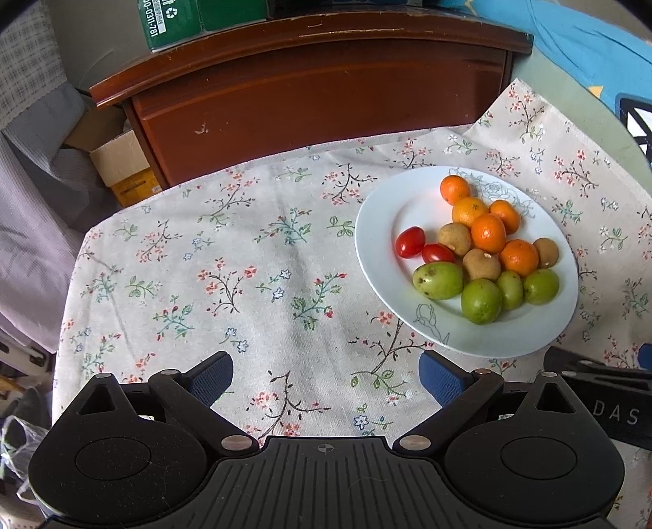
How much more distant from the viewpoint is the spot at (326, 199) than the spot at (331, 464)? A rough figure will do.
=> 23 centimetres.
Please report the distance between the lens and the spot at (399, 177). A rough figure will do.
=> 28 centimetres.
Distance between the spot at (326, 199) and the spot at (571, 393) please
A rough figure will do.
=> 26 centimetres.
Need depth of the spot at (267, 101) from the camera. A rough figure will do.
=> 27 centimetres.
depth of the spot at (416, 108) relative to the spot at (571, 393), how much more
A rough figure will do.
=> 24 centimetres.
